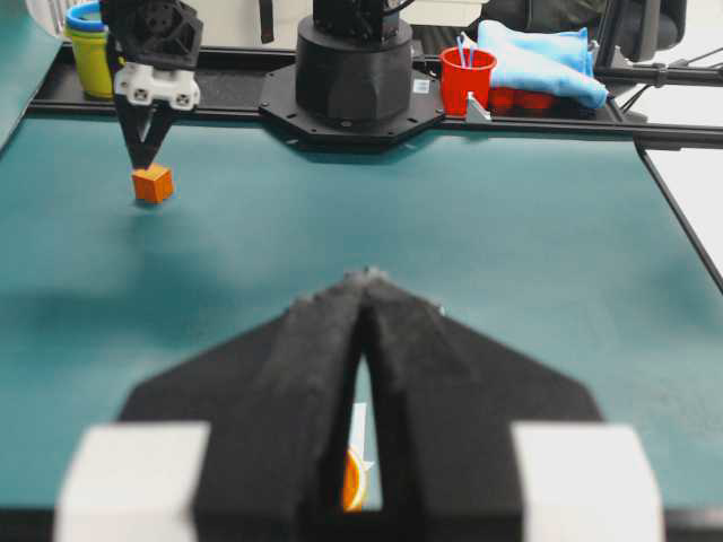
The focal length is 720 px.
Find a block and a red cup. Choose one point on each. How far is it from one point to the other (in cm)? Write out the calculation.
Block: pixel (153, 184), depth ≈ 64.5 cm
Red cup: pixel (465, 79), depth ≈ 79.8 cm
Difference in the image plane ≈ 33.4 cm
Depth difference = 79.8 - 64.5 = 15.3 cm
Straight-line distance = √(difference in the image plane² + depth difference²) = √(33.4² + 15.3²) = 36.7 cm
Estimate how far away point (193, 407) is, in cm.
6.8
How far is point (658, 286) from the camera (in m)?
0.586
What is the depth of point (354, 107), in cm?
74.8
